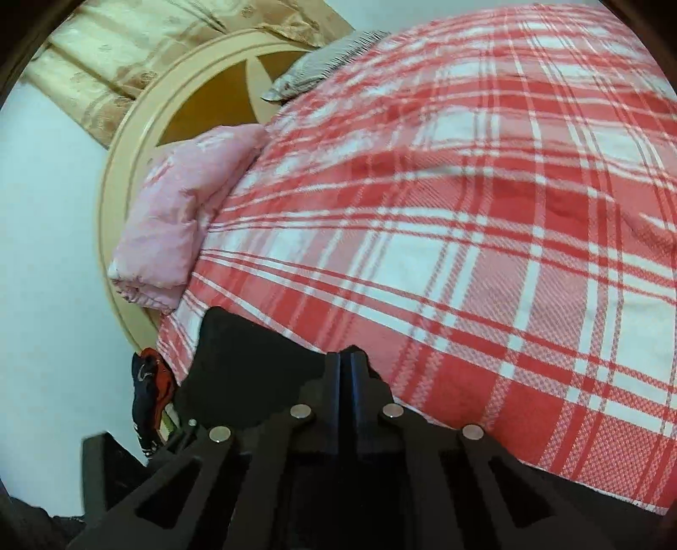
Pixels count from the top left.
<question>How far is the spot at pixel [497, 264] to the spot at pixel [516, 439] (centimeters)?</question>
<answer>9.5</answer>
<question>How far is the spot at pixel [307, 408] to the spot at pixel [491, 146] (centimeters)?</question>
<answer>22.4</answer>
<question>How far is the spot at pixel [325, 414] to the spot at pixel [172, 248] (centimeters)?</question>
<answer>53.9</answer>
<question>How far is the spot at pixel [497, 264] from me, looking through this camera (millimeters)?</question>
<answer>129</answer>
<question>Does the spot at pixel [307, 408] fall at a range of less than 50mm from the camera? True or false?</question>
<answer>False.</answer>
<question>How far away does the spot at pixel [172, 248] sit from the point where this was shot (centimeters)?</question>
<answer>46.5</answer>
